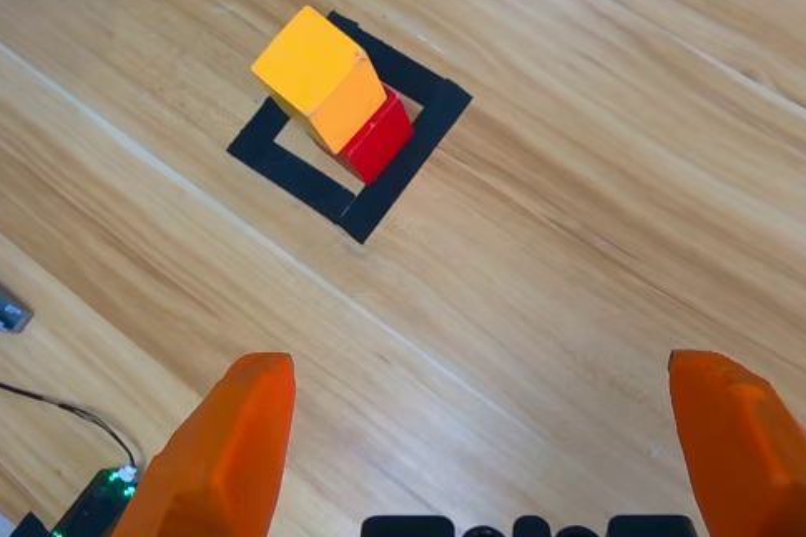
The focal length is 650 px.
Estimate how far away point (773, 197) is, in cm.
33.1
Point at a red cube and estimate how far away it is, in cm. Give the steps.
Pixel: (381, 140)
Endpoints: (355, 174), (403, 104)
Span in pixels = √((403 − 355)² + (174 − 104)²) = 85 px
True span ≈ 4.3 cm
Depth = focal length × true span ÷ span in pixels = 650 × 4.3 ÷ 85 = 32.9 cm
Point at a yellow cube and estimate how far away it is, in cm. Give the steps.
Pixel: (318, 73)
Endpoints: (276, 38), (368, 120)
Span in pixels = √((368 − 276)² + (120 − 38)²) = 123 px
True span ≈ 5.4 cm
Depth = focal length × true span ÷ span in pixels = 650 × 5.4 ÷ 123 = 28.5 cm
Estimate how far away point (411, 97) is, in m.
0.364
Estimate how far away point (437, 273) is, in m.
0.348
